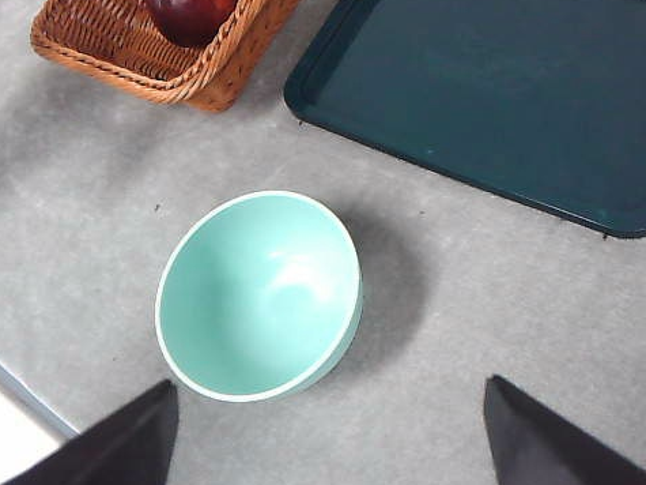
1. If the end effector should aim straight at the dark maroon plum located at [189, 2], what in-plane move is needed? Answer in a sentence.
For the TCP to aim directly at the dark maroon plum located at [189, 2], the required in-plane correction is 0.101 m to the left and 0.078 m up.
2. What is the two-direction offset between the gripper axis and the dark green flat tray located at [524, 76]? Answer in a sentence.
The end effector points straight at the dark green flat tray located at [524, 76] after shifting 0.121 m to the right and 0.034 m up.
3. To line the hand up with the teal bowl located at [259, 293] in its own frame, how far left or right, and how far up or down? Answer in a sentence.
Move the gripper 0.045 m to the left and 0.091 m down.
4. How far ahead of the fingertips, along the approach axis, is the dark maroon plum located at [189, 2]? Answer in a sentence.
The axial distance from the jaws to the dark maroon plum located at [189, 2] is 0.370 m.
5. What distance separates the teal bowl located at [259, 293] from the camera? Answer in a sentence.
From the viewpoint of this photo, the teal bowl located at [259, 293] is 0.380 m away.
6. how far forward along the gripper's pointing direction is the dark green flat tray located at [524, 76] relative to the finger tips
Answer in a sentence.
The approach depth from the fingertips to the dark green flat tray located at [524, 76] is about 0.294 m.
